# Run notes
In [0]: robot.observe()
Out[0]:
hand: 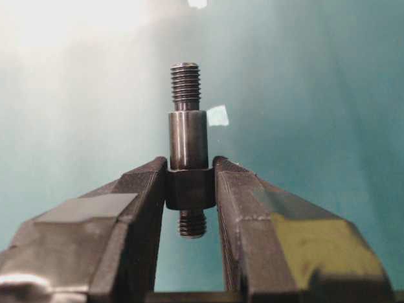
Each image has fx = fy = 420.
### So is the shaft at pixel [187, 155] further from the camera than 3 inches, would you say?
Yes.

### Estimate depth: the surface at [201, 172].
6.1 inches.

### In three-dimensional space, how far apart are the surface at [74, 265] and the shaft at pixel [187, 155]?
3.6 inches.

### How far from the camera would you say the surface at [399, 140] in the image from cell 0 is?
9.0 inches.

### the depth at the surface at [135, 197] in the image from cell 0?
4.0 inches.

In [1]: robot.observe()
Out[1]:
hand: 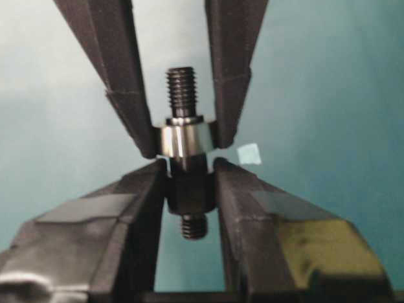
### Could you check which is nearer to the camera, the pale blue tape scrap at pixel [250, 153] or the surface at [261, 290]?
The surface at [261, 290].

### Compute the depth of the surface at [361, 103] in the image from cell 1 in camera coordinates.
9.6 inches.

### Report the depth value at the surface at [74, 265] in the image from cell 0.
2.6 inches.

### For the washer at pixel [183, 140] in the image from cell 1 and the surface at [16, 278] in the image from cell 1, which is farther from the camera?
The washer at pixel [183, 140] in the image from cell 1.

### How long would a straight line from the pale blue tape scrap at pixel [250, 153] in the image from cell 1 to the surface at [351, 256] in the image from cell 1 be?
6.9 inches.

